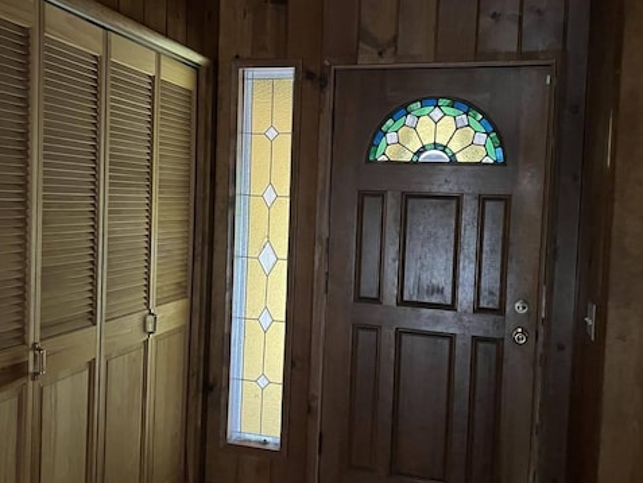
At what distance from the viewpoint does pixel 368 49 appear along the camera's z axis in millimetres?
2779

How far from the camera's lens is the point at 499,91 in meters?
2.66

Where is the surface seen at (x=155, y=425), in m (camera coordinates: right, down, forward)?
(-0.71, 0.78, 2.70)

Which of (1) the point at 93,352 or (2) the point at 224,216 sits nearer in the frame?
(1) the point at 93,352

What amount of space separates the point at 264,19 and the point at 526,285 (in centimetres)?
167

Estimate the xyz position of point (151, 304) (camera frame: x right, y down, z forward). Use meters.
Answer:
(-0.70, 0.26, 2.60)

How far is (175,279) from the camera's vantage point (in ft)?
9.19

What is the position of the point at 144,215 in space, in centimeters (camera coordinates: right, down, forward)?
(-71, -11, 251)

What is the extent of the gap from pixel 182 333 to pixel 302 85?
4.12 ft

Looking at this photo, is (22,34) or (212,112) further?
(212,112)

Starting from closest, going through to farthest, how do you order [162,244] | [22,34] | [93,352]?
[22,34], [93,352], [162,244]

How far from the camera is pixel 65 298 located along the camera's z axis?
2.09 metres

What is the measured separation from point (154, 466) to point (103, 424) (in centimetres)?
49

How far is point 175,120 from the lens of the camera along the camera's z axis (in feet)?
8.89

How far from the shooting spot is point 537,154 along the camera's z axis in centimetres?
263

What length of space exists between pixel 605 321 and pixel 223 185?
1.76 m

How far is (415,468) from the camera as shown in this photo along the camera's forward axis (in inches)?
112

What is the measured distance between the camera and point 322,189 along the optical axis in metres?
2.86

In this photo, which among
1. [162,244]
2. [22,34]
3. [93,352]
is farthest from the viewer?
[162,244]

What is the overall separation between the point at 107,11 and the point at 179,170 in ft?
2.63

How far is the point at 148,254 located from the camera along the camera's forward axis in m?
2.56

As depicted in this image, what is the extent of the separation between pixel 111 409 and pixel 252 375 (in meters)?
0.81

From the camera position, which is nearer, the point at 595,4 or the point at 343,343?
the point at 595,4
